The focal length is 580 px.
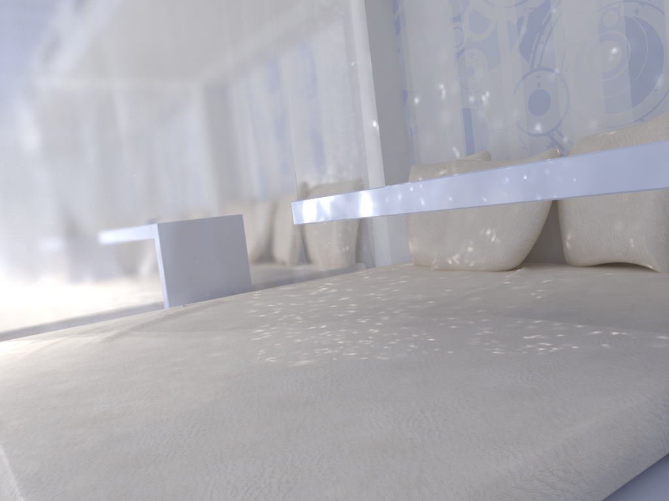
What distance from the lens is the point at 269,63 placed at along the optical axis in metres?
2.82

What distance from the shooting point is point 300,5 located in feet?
9.54

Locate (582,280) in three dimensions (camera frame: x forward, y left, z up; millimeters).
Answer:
(1750, -749, -90)

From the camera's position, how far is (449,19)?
2.87m

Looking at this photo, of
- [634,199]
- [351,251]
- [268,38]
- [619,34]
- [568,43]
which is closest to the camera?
[634,199]

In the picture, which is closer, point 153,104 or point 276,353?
point 276,353

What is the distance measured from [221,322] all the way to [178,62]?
131cm

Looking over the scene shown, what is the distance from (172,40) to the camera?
2.54 metres

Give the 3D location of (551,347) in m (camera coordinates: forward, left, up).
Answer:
(1.11, -0.42, -0.19)

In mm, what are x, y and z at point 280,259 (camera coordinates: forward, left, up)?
(2831, 263, -46)

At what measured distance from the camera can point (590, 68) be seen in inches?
91.3

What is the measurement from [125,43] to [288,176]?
0.93m

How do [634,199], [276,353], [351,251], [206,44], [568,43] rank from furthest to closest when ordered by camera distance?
1. [351,251]
2. [206,44]
3. [568,43]
4. [634,199]
5. [276,353]

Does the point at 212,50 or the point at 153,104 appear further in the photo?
the point at 212,50

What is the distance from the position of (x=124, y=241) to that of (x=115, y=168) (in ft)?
1.00

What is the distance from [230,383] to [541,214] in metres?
1.49

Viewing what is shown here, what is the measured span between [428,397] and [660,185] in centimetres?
45

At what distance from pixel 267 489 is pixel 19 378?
101 cm

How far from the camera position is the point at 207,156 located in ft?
8.60

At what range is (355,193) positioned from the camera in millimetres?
1352

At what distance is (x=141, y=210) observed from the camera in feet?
8.09

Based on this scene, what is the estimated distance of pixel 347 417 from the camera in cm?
85

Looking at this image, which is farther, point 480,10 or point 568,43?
point 480,10
